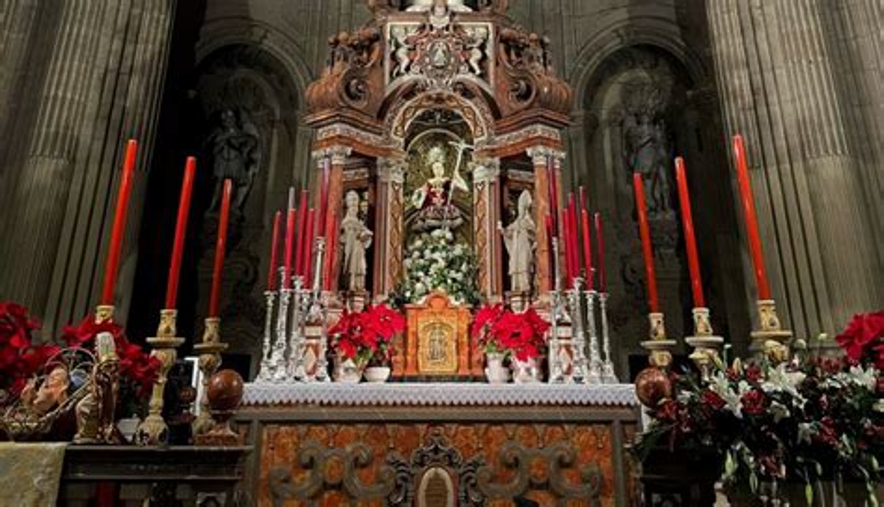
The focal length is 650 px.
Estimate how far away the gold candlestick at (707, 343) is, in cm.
327.0
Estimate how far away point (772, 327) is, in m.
3.02
